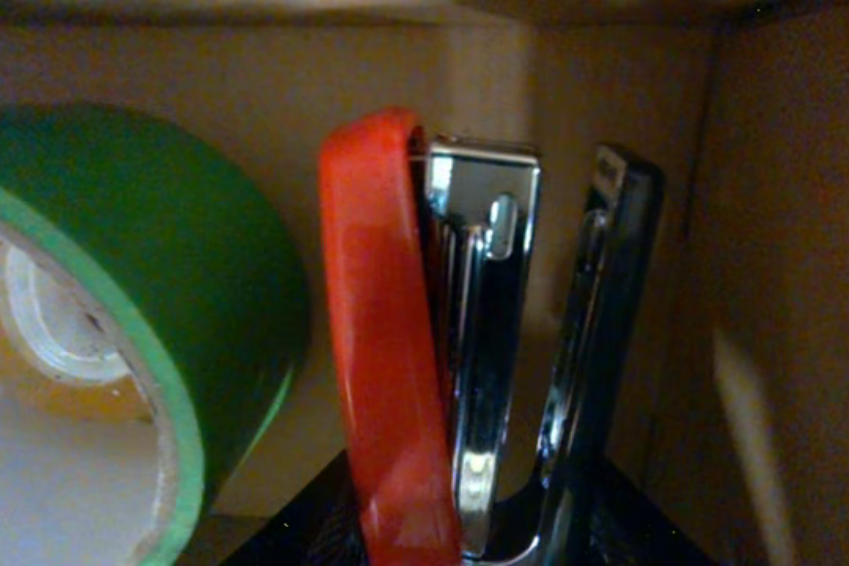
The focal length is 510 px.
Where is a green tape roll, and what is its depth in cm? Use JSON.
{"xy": [112, 195], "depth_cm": 7.9}
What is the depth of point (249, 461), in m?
0.14
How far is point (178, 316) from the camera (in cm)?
7.7
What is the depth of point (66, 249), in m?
0.07
